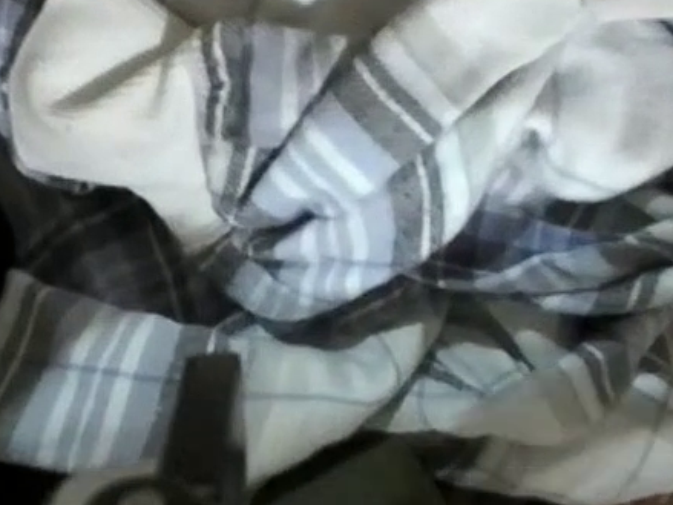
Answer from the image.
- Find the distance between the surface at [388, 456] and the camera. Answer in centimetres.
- around 33.0 cm
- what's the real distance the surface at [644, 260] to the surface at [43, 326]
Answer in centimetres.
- around 16.0 cm
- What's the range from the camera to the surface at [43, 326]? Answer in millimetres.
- around 305 mm
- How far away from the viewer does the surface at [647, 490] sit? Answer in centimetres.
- around 34.6 cm
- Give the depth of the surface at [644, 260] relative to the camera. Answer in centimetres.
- around 28.9 cm
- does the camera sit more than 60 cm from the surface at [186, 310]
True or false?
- false
